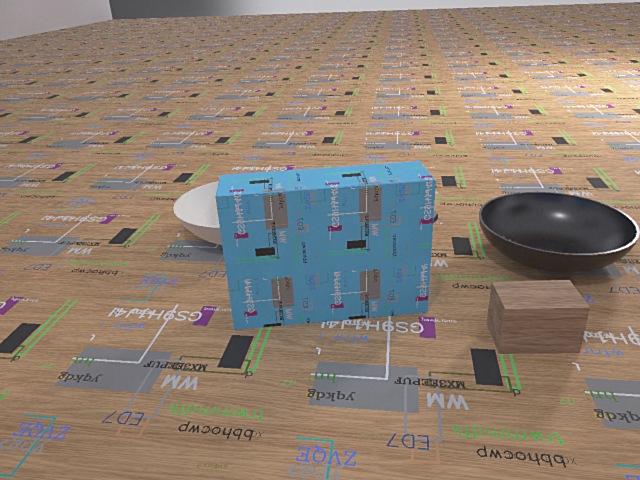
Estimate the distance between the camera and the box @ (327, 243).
The distance from the camera to the box @ (327, 243) is 55.3 centimetres.
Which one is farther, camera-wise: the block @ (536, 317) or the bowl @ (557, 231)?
Comparing the block @ (536, 317) with the bowl @ (557, 231), the object at greater depth is the bowl.
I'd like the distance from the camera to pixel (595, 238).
Pixel (595, 238) has a depth from the camera of 72.0 centimetres.
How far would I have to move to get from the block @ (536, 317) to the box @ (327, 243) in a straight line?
Measured in 3D, the distance from the block @ (536, 317) to the box @ (327, 243) is 21.8 centimetres.
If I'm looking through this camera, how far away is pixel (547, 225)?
Pixel (547, 225) appears at a camera distance of 76.3 centimetres.
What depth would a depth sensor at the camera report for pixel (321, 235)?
The distance from the camera to pixel (321, 235) is 54.8 centimetres.
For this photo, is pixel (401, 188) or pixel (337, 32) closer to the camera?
Pixel (401, 188) and pixel (337, 32) differ in depth, and the closer of them is pixel (401, 188).
